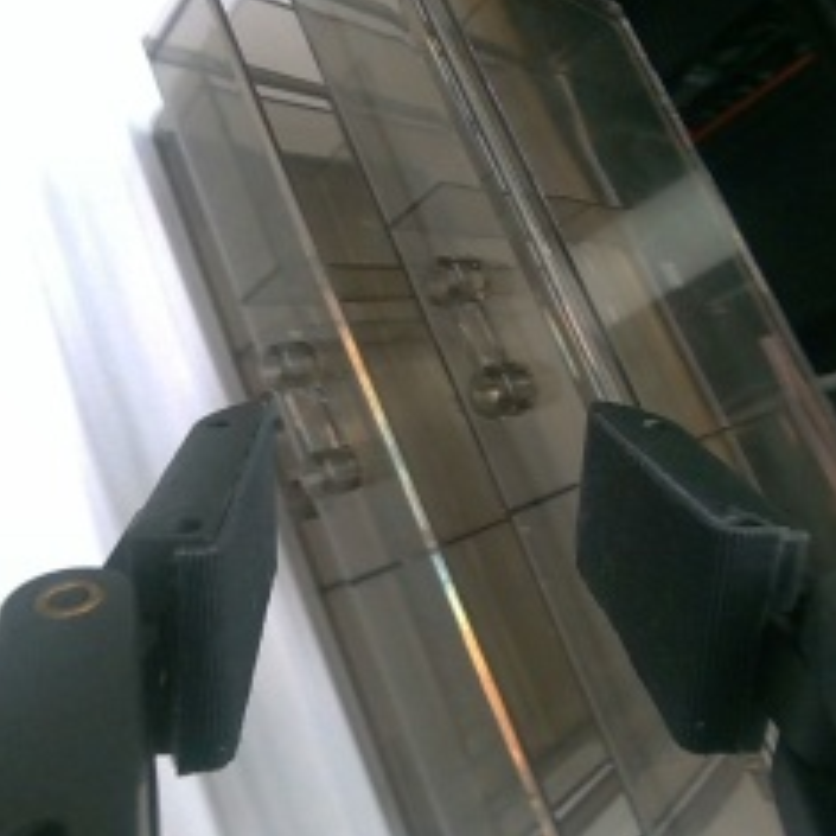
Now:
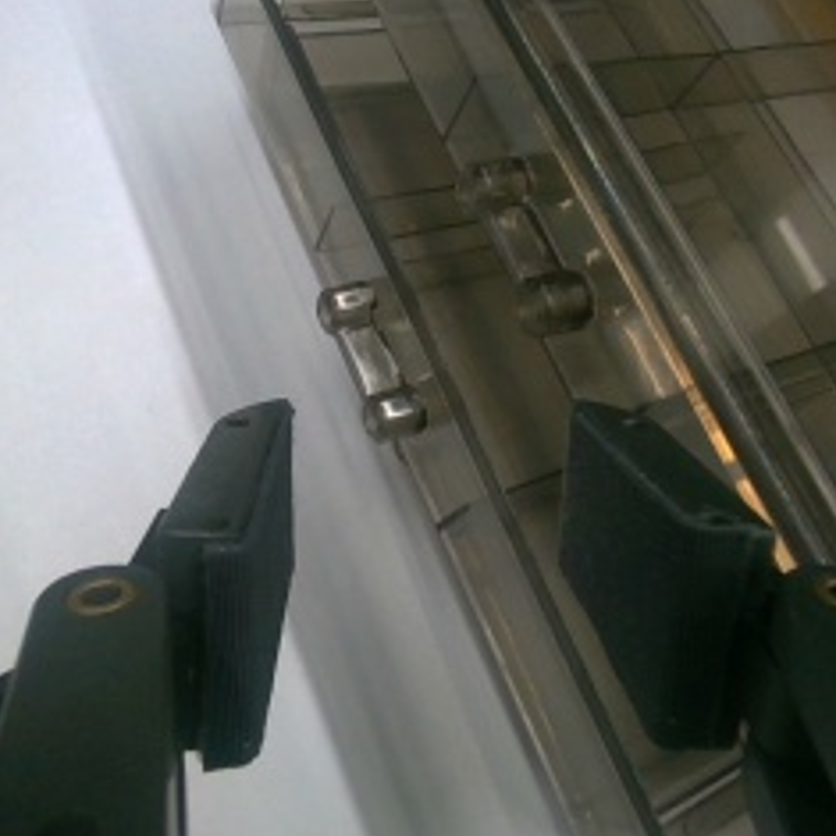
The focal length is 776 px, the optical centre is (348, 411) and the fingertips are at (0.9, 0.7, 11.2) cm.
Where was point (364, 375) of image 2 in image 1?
[304, 432]
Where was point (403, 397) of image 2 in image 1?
[341, 455]
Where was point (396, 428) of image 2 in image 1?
[335, 485]
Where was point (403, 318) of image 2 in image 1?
[352, 377]
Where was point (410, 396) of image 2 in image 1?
[348, 456]
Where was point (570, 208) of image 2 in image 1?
[523, 310]
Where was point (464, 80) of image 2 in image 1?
[423, 179]
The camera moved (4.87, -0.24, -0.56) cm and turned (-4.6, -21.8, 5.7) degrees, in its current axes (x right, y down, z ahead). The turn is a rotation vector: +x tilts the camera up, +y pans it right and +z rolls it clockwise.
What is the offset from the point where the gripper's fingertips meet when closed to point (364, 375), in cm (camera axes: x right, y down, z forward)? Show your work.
In image 1: (304, 432)
Lens distortion: small
Without the rotation = (304, 432) rotated by (4.6, 21.8, -5.7) degrees = (607, 358)
Shift in x = 607 - 364 = 243 px
Pixels from centre = 607 - 348 = 259 px
Depth = (focal length * move right - pixels from centre * move ahead) / shift = (776 * 4.87 - 259 * (-0.56)) / 243 = (3779.12 - (-145.04)) / 243 = 3924.16 / 243 = 16.1 cm
Right of the camera = (x - centre x) * depth / focal length = (364 - 348) * 16.1 / 776 = 0.3 cm
Down from the camera = (y - centre y) * depth / focal length = (375 - 411) * 16.1 / 776 = -0.7 cm
Offset = (right, down, depth) - fingertips = (0.3, -0.7, 16.1) - (0.9, 0.7, 11.2) = (-0.6, -1.4, 4.9) cm
Between the fingers? no
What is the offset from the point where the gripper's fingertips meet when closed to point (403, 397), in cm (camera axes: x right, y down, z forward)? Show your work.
In image 1: (341, 455)
Lens distortion: small
Without the rotation = (341, 455) rotated by (4.6, 21.8, -5.7) degrees = (651, 378)
Shift in x = 651 - 403 = 248 px
Pixels from centre = 651 - 348 = 303 px
Depth = (focal length * move right - pixels from centre * move ahead) / shift = (776 * 4.87 - 303 * (-0.56)) / 248 = (3779.12 - (-169.68)) / 248 = 3948.8 / 248 = 15.9 cm
Right of the camera = (x - centre x) * depth / focal length = (403 - 348) * 15.9 / 776 = 1.1 cm
Down from the camera = (y - centre y) * depth / focal length = (397 - 411) * 15.9 / 776 = -0.3 cm
Offset = (right, down, depth) - fingertips = (1.1, -0.3, 15.9) - (0.9, 0.7, 11.2) = (0.2, -1.0, 4.7) cm
Between the fingers? no
